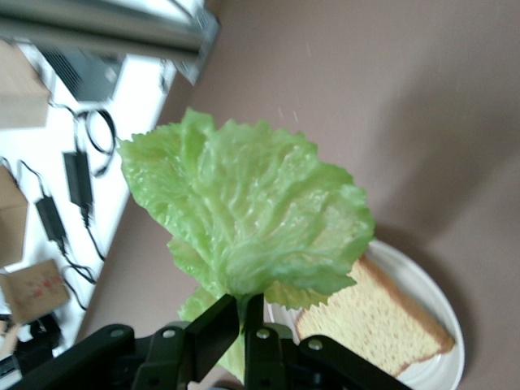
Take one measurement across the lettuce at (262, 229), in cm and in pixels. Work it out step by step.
Actual size ≈ 9.1 cm
Edges: (222, 127), (294, 308)
Size in the image = sqrt((294 - 222)^2 + (308 - 127)^2) = 195 px
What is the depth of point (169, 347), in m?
0.10
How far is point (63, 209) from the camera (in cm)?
75.1
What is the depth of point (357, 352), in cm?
31.6
